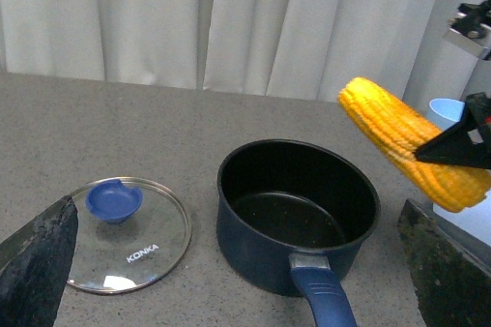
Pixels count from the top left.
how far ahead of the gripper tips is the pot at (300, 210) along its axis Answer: Counting only the direction the gripper points, the pot is ahead of the jaw tips by 0.294 m.
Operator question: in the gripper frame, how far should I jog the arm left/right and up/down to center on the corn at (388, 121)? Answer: The alignment correction needed for the corn at (388, 121) in the gripper's own frame is 0.158 m to the right and 0.091 m down.
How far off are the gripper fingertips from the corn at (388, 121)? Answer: The Euclidean distance from the gripper fingertips to the corn is 0.291 m.
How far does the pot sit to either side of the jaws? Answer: With respect to the gripper tips, the lateral displacement of the pot is 0.115 m to the right.
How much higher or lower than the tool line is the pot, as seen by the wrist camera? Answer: Measured in the wrist cam image, the pot's vertical distance from the end effector's aim line is 0.250 m down.
